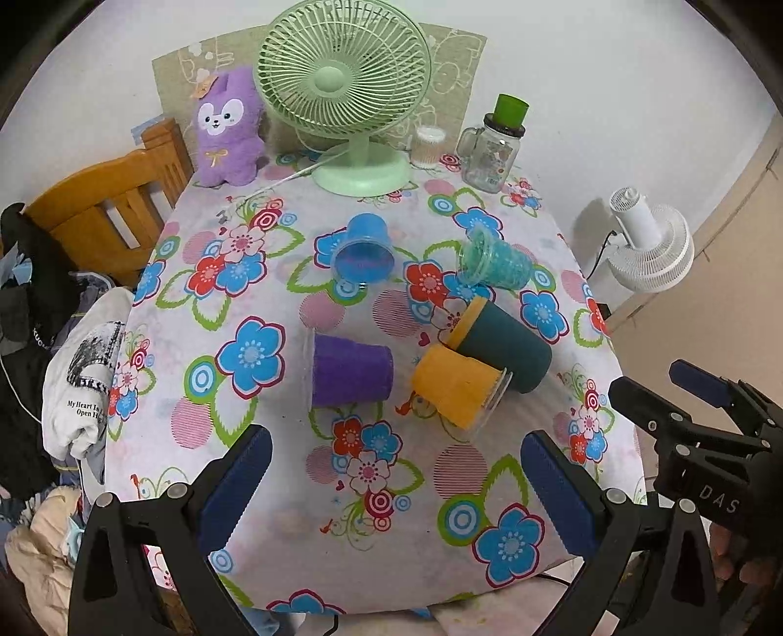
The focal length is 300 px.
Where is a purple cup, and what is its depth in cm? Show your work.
Pixel: (350, 371)
Endpoints: (312, 370), (393, 373)
Apparent size = sqrt((393 - 312)**2 + (373 - 370)**2) = 81 px
Real size ~ 7.1 cm
Depth = focal length * real size / apparent size = 300 * 7.1 / 81 = 26.3 cm
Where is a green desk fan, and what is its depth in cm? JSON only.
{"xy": [343, 98], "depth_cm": 25.6}
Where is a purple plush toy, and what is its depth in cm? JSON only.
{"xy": [228, 130], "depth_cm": 34.4}
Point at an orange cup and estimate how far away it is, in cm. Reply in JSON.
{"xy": [455, 392], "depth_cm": 26.0}
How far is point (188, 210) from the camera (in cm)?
40.2
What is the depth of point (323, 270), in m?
0.368
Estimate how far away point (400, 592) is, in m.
0.217
